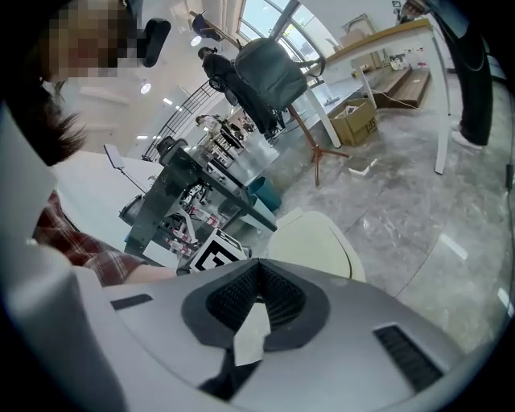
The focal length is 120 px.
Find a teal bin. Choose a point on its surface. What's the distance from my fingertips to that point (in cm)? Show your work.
Where the fingertips would meet: at (252, 258), depth ~ 10.7 cm
Teal bin: at (272, 200), depth ~ 109.0 cm
Forward = object depth - fingertip depth = 109.0 - 10.7 = 98.3 cm
Right of the fingertips ~ 11.6 cm
Down from the fingertips ~ -5.7 cm
Distance = sqrt(forward**2 + right**2 + down**2) = sqrt(98.3**2 + 11.6**2 + (-5.7)**2) = 99.1 cm
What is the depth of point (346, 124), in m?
0.782
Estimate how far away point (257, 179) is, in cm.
115.6
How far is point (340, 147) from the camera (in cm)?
104.2
